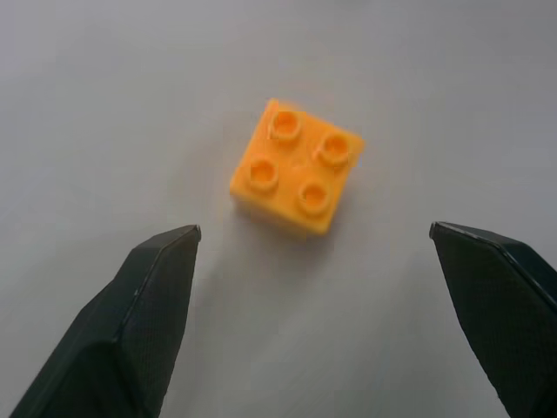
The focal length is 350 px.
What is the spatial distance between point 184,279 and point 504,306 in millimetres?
72

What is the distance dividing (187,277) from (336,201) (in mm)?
50

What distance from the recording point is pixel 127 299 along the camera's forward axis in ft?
0.20

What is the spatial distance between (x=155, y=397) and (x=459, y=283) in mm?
75

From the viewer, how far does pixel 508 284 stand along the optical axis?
0.07 meters

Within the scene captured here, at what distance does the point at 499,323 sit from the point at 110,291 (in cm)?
7.8

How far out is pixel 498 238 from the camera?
77mm

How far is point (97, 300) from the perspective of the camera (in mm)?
62

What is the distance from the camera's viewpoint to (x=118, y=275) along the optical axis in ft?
0.22

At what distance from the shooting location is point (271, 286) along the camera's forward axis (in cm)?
12.4

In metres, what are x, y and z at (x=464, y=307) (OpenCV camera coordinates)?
(0.046, 0.024, 0.084)

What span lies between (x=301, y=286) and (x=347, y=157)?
0.162ft

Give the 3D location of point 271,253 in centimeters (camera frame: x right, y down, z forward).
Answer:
(-0.3, 1.6, 12.6)

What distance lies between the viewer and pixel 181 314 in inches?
3.23

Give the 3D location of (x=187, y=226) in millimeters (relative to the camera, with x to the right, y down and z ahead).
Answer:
(-26, 5, 97)

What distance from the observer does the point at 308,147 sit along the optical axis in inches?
4.24

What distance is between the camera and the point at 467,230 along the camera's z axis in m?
0.09

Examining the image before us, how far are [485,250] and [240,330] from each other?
0.08m
